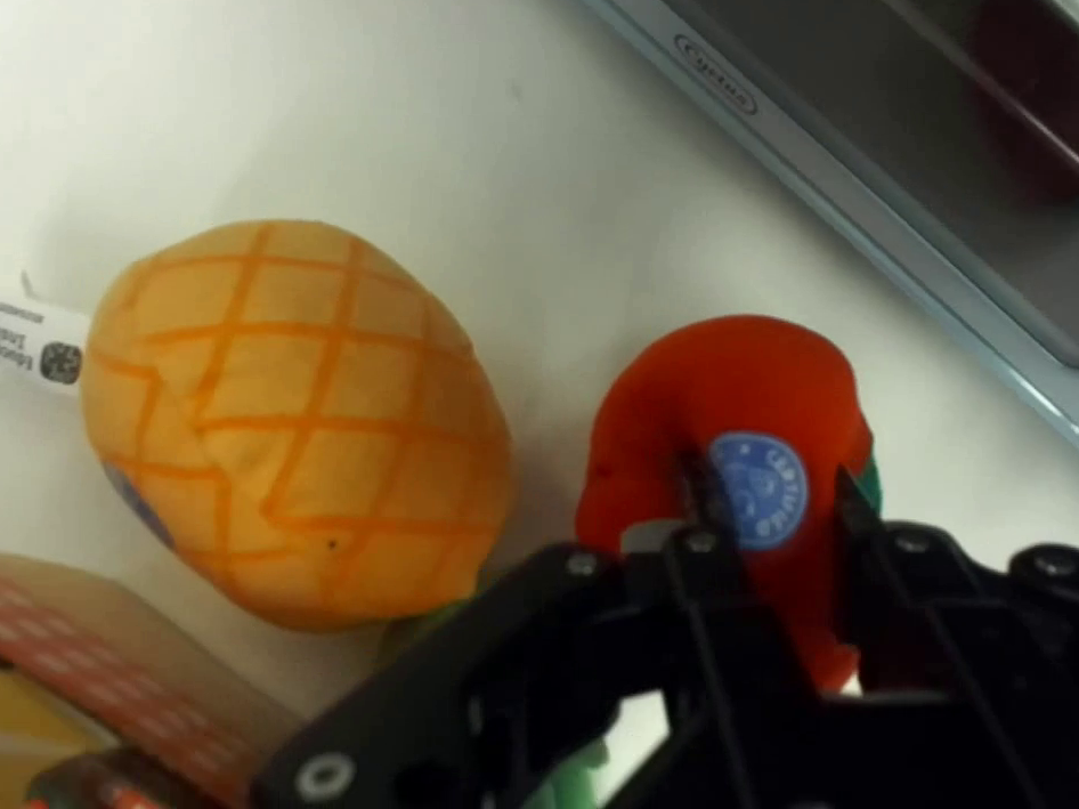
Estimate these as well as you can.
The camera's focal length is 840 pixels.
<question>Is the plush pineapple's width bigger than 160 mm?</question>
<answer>Nope.</answer>
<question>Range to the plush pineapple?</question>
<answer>160 mm.</answer>
